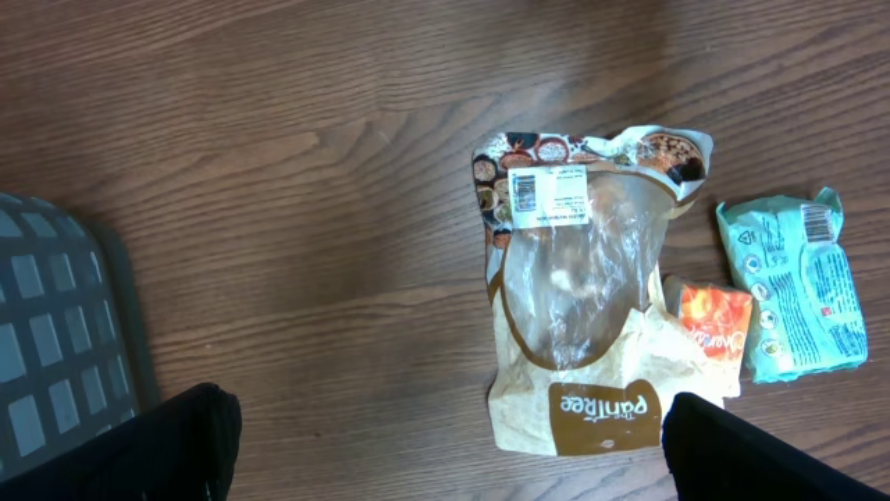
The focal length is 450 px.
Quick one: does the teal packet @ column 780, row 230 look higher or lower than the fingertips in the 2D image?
The teal packet @ column 780, row 230 is higher in the 2D image.
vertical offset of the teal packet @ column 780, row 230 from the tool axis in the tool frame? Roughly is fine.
Go 2 in down.
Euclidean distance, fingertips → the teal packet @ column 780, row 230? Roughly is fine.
Looks like 12 in.
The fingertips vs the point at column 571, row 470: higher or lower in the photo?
The fingertips are higher in the photo.
